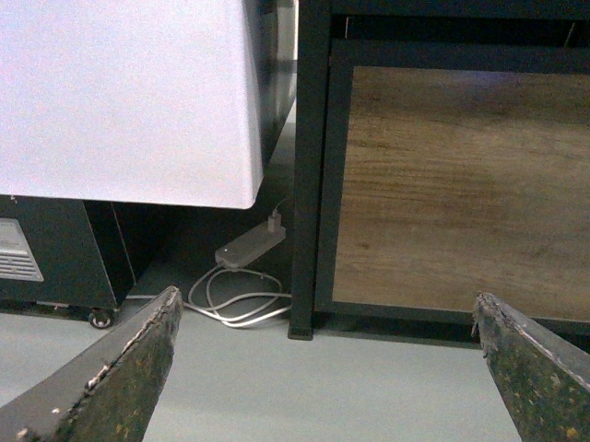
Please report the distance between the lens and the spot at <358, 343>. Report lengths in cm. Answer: 76.5 cm
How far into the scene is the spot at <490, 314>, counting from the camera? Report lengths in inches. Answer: 3.6 in
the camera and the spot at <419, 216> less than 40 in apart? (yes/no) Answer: yes
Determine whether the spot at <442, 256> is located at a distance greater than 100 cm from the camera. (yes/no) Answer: no
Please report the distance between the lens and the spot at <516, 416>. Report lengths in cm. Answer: 8.4 cm
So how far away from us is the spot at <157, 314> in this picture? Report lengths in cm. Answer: 8.5 cm
